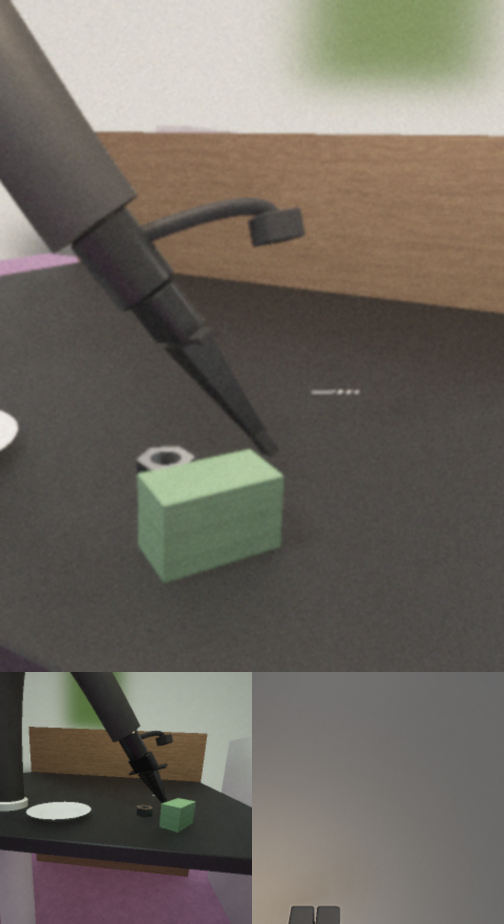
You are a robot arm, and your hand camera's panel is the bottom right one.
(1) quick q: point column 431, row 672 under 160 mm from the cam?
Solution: no
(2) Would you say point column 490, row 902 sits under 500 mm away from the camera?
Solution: yes
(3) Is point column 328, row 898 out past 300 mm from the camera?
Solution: no
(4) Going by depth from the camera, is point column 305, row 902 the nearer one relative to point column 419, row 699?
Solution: yes
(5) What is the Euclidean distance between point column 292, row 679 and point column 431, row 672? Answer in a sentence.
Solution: The distance from point column 292, row 679 to point column 431, row 672 is 69 mm.
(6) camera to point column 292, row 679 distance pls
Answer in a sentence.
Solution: Looking through the camera, point column 292, row 679 is about 189 mm away.
